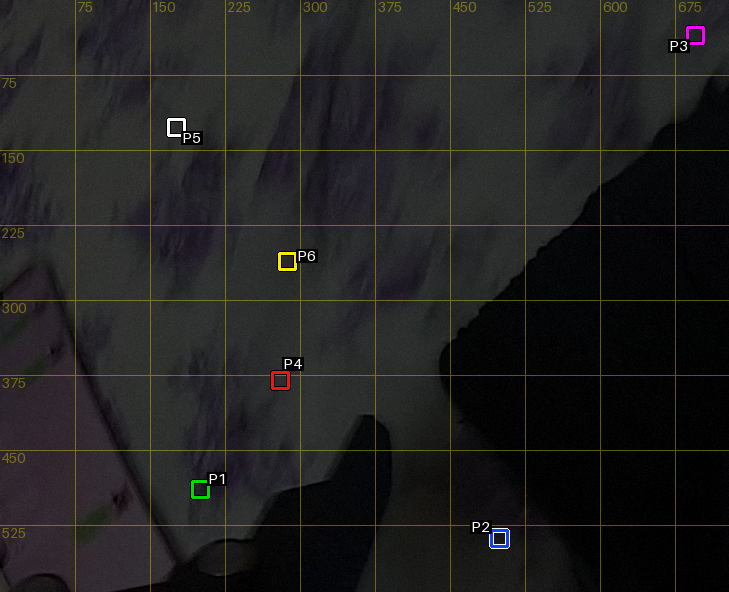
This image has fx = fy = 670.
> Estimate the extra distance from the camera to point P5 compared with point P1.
3.7 centimetres
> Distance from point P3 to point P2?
15.8 centimetres
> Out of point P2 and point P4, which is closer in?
Point P2
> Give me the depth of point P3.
17.5 centimetres
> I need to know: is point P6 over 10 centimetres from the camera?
Yes
